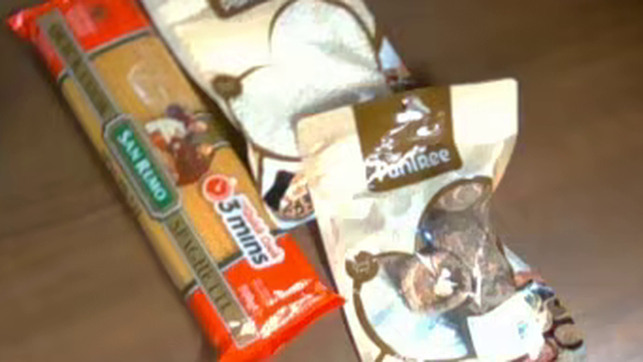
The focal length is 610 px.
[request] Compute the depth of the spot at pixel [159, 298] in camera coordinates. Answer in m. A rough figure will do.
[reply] 0.43
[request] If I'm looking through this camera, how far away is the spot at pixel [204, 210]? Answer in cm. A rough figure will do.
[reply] 42
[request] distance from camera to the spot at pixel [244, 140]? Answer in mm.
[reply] 462
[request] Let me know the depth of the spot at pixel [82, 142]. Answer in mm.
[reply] 459
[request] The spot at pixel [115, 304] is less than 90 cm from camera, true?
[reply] Yes
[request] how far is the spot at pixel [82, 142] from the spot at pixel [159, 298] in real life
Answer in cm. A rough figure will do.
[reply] 13
